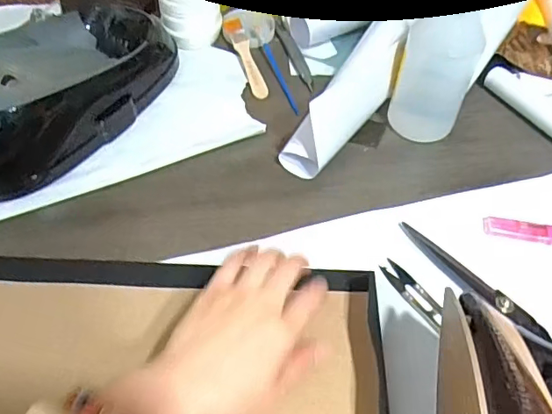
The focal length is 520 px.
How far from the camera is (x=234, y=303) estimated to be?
36.7 centimetres

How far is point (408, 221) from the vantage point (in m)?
0.52

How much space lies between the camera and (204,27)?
26.68 inches

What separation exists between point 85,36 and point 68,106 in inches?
5.36

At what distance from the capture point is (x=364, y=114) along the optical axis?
574mm

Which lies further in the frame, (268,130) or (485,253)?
(268,130)

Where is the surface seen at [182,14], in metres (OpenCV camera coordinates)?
(-0.118, -0.241, 0.655)

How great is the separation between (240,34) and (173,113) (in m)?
0.16

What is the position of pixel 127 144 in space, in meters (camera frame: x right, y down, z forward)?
(-0.162, -0.069, 0.573)

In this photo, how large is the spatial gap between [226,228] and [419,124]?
25.1cm

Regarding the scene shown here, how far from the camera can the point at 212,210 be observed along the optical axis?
1.757ft

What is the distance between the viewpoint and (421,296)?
1.555ft

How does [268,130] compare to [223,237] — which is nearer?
[223,237]

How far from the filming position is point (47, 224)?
519mm

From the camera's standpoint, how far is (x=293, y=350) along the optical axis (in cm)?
36.6

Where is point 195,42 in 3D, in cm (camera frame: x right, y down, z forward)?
(-10.4, -21.2, 67.6)

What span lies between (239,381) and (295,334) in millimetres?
52

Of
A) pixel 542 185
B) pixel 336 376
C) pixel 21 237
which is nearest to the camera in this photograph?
pixel 336 376

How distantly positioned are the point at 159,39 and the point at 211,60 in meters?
0.07

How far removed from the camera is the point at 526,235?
518 mm

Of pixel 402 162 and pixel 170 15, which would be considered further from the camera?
pixel 170 15

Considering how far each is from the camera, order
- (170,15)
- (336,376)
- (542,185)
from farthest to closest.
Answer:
(170,15) → (542,185) → (336,376)

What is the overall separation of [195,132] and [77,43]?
183 millimetres
